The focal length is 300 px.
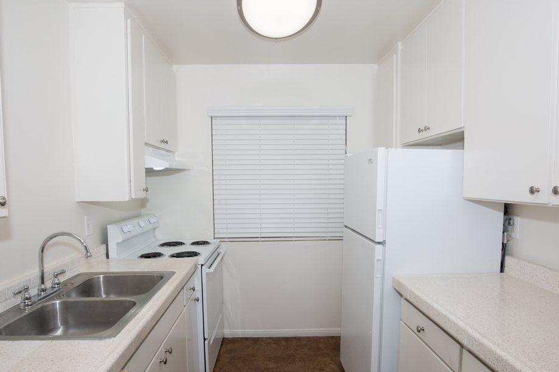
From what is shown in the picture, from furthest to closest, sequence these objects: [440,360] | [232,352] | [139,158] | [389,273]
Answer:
[232,352] > [139,158] > [389,273] > [440,360]

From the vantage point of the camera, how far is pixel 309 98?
282cm

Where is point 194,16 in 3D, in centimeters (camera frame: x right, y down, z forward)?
(-54, -107, 200)

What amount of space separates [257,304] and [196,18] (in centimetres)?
234

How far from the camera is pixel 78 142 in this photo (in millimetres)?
1792

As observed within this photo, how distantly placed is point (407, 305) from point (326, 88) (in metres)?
2.01

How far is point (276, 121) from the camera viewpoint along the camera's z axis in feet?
9.22

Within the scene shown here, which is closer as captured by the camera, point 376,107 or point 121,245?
point 121,245

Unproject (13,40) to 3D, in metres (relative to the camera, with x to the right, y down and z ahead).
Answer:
(-1.21, -0.66, 1.42)

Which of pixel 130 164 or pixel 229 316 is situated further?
pixel 229 316

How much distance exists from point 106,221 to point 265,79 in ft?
5.81

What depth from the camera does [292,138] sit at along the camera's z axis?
2.82 metres

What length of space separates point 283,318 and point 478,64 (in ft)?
7.93

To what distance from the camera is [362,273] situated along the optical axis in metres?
1.77

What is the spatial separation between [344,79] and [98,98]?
1995 mm

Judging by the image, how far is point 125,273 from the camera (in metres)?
1.64

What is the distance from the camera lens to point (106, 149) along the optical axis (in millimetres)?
1786

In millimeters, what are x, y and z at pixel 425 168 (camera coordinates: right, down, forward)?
(774, -85, 1618)

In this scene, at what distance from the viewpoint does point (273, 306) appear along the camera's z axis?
2.77 m

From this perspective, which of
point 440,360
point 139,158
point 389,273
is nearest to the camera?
point 440,360

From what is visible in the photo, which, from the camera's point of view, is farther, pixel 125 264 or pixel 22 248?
pixel 125 264

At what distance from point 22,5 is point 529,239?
109 inches

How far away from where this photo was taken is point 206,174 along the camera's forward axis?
2795 millimetres
